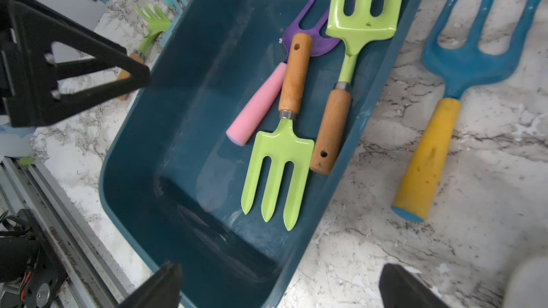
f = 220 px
Input: Would a 7cm advance of the TCP along its approach vector fall short of the blue fork at <466, 68>?
Output: yep
Input: What left/right and up/down correction puts the blue fork at <466, 68> dead ahead of the jaws? I need it in cm. Count left and up as positive.
Output: -16.7, 6.6
